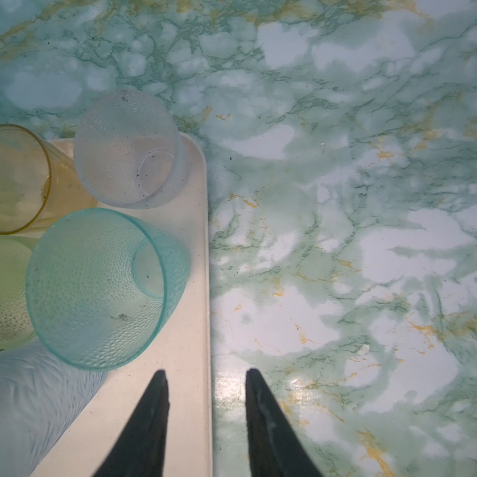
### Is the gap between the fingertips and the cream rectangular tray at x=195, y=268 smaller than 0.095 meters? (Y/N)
N

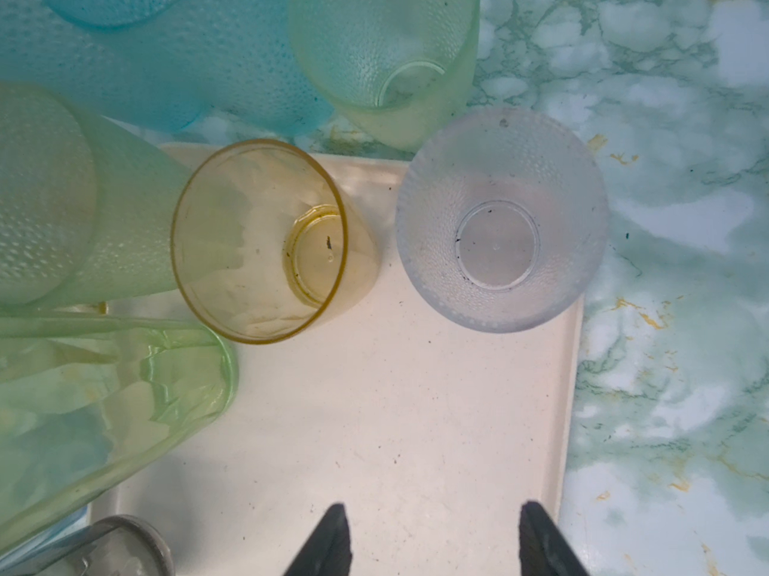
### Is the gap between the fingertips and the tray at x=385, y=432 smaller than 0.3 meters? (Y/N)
Y

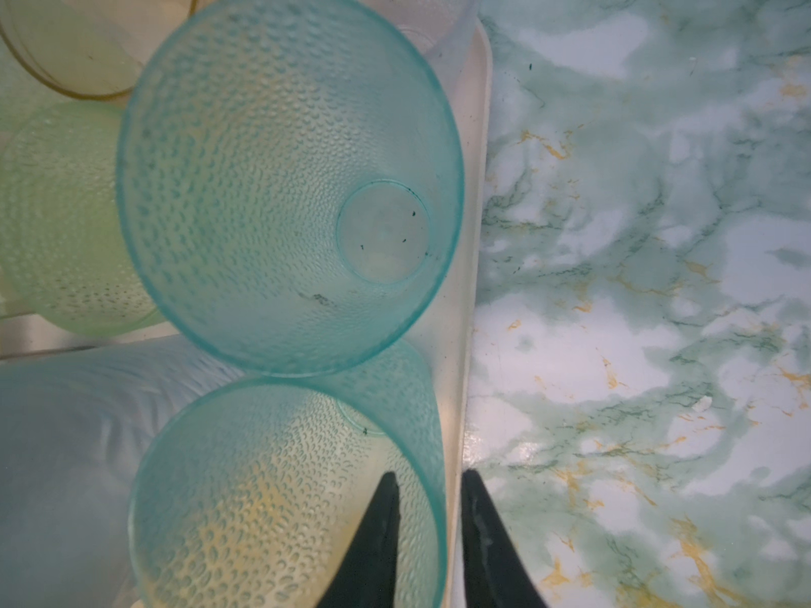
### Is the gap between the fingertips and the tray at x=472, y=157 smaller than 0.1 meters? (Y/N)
N

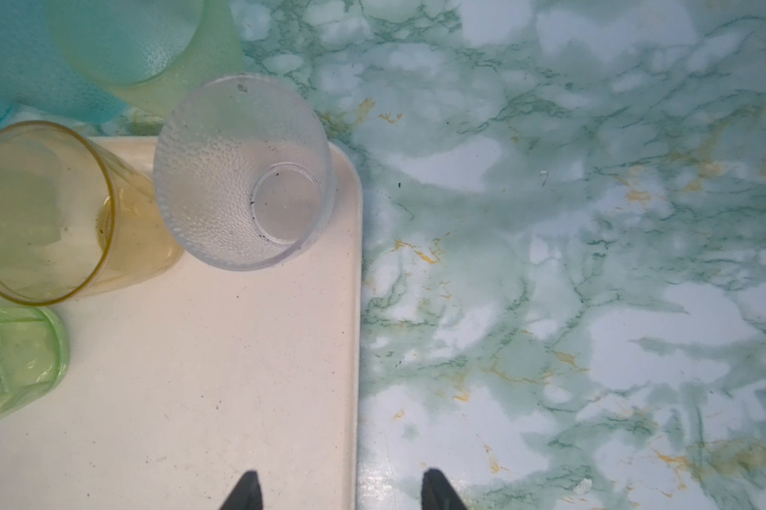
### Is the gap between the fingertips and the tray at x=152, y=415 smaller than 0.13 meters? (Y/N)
N

